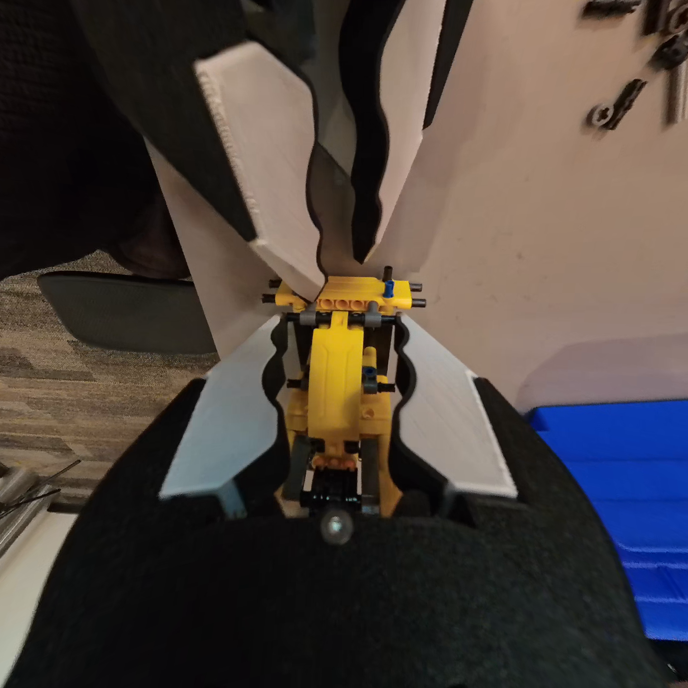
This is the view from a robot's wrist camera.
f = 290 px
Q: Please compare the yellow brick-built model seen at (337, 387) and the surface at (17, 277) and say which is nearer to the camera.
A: The yellow brick-built model seen at (337, 387), by the look of it.
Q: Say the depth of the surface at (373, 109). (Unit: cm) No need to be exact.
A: It's 9 cm away.
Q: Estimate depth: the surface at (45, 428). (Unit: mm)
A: Maybe 1665 mm.
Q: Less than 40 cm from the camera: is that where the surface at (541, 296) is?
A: yes
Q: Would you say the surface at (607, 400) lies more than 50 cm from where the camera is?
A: no
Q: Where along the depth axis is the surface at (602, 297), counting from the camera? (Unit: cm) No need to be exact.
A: Looks like 17 cm.
